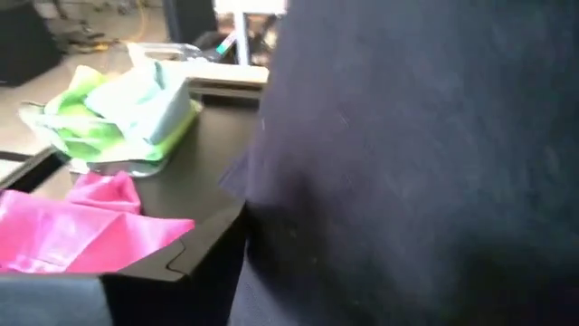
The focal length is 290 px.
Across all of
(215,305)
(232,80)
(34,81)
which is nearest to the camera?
(215,305)

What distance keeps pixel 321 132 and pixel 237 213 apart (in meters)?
0.037

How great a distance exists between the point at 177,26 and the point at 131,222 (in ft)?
10.990

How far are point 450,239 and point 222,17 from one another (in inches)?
160.99

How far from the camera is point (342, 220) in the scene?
7.7cm

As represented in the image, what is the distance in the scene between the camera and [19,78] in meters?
2.662

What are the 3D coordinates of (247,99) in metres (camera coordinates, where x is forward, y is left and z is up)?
(0.577, 0.087, 0.131)

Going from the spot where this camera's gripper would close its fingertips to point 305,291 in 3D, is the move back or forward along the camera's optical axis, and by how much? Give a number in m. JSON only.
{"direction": "back", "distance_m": 0.020}

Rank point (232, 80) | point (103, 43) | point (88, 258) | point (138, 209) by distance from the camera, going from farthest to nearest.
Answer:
point (103, 43), point (232, 80), point (138, 209), point (88, 258)

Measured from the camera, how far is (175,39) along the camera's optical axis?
3253 mm

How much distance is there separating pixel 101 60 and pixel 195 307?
12.572 feet

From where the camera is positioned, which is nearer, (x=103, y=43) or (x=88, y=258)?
(x=88, y=258)

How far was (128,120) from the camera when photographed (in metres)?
0.438

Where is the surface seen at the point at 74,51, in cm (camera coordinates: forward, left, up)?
(330.3, 247.6, 130.7)

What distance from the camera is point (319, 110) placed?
7.7 cm

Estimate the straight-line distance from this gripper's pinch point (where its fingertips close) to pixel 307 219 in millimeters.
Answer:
27

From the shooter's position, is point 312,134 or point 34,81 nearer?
point 312,134

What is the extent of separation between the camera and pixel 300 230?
0.279 feet

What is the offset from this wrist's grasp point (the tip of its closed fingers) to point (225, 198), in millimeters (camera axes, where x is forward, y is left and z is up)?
(284, 99, -25)

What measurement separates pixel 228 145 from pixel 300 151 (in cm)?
41.8

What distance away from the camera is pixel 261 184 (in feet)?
0.312

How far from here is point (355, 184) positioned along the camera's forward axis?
7.4 centimetres

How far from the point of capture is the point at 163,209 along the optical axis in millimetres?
380

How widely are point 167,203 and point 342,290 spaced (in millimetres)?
355

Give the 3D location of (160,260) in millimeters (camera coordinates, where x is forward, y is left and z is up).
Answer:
(62, 28, -20)

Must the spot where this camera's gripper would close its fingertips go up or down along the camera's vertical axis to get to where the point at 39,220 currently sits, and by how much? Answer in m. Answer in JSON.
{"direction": "down", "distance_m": 0.037}

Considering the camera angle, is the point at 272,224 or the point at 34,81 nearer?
the point at 272,224
